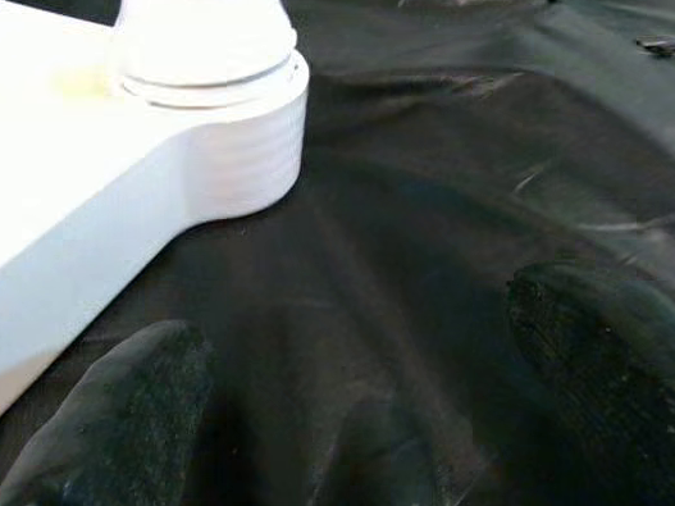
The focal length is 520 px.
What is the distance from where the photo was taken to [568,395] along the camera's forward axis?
0.272 feet

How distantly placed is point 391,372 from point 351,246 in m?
0.047

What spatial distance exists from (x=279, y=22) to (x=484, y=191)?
0.258ft

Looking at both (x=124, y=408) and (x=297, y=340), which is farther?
(x=297, y=340)

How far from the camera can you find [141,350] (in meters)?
0.080

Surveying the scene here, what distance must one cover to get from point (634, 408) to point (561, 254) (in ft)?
0.289

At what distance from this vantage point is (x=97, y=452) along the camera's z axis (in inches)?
2.32

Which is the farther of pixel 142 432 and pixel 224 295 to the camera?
pixel 224 295

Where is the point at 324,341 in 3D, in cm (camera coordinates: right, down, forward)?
(-0.3, 2.2, 13.1)

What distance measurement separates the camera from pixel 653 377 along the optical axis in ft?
0.212

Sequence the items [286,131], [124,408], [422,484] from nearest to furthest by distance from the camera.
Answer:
[124,408]
[422,484]
[286,131]

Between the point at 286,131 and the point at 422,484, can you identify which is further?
the point at 286,131

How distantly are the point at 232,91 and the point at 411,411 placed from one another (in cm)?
9.5

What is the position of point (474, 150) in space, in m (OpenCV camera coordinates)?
(0.050, -0.037, 0.191)

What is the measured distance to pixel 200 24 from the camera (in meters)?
0.132

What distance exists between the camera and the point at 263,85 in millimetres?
146

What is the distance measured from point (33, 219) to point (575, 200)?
0.153m

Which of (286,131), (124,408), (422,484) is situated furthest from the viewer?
(286,131)

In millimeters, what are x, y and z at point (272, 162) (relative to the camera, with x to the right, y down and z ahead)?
(-20, -28, 157)

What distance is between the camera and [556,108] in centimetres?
19.1

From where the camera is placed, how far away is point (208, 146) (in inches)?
5.78

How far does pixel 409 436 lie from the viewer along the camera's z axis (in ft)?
0.379

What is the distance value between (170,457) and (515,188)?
0.131m
